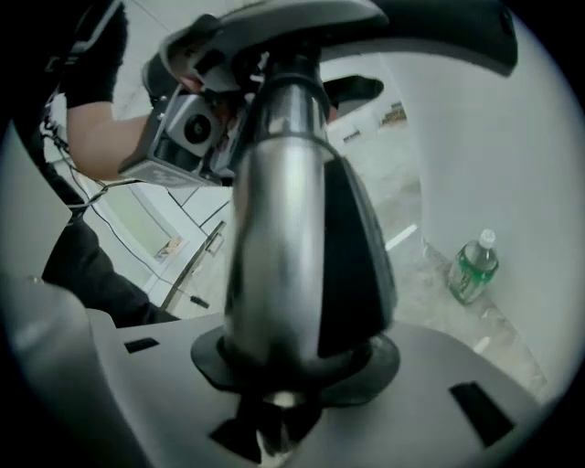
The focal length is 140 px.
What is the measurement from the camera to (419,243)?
407 millimetres

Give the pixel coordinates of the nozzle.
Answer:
[430,22]

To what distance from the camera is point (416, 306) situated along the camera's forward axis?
287 millimetres

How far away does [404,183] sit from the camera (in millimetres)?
693

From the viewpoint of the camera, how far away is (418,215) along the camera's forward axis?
0.487 m

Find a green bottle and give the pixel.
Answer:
(473, 266)

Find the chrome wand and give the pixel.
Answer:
(280, 211)

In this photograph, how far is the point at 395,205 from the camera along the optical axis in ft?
2.019

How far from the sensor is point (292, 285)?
0.352 feet

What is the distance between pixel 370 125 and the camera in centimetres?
250.8
